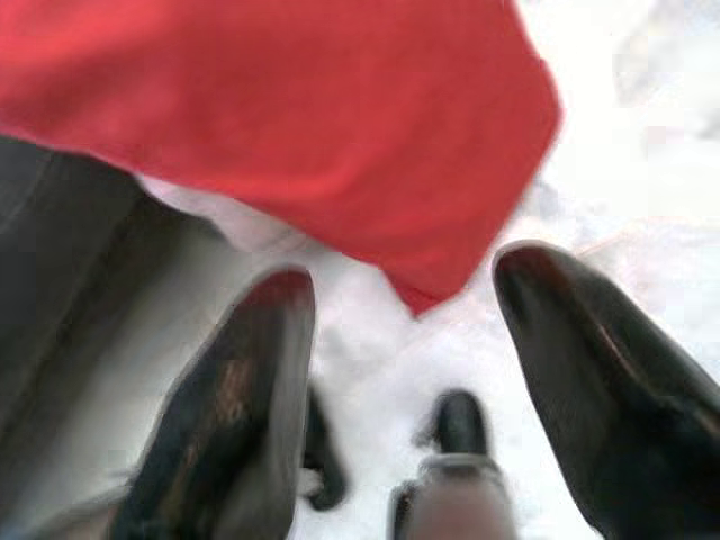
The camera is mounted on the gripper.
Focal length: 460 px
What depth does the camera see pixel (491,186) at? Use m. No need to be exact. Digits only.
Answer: 0.53
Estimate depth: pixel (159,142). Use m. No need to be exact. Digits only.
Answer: 0.31
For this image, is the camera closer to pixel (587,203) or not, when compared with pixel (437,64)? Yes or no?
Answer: No.
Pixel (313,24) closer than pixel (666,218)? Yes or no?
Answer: Yes.
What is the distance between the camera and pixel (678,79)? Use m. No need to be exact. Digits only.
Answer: 0.59
